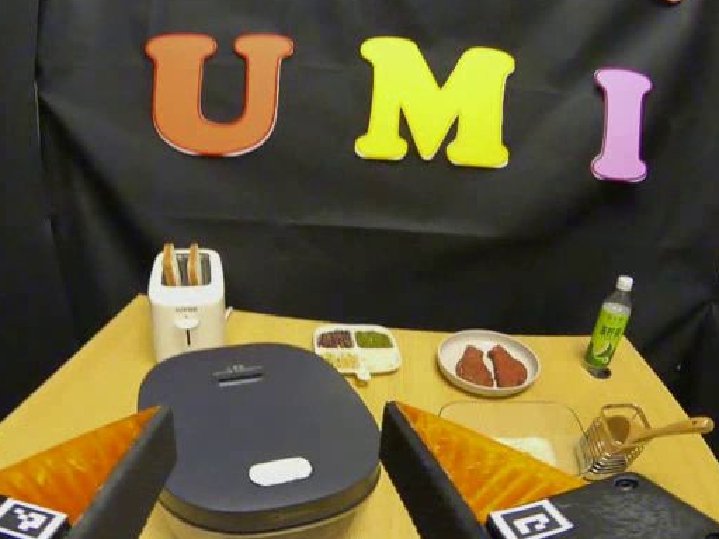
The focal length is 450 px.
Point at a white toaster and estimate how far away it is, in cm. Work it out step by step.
Pixel: (187, 305)
Edges: (151, 304), (225, 298)
Span in the image = √((225 − 151)² + (304 − 298)²) = 74 px
True span ≈ 11.0 cm
Distance from the camera = focal length × true span / span in the image = 450 × 11.0 / 74 = 66.9 cm
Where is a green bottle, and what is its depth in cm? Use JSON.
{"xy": [608, 324], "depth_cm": 60.8}
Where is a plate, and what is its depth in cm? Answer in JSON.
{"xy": [489, 364], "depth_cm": 67.2}
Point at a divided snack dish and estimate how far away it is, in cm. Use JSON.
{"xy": [357, 348], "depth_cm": 73.2}
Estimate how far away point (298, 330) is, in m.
0.81
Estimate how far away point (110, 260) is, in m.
1.03
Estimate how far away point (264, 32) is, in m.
0.85
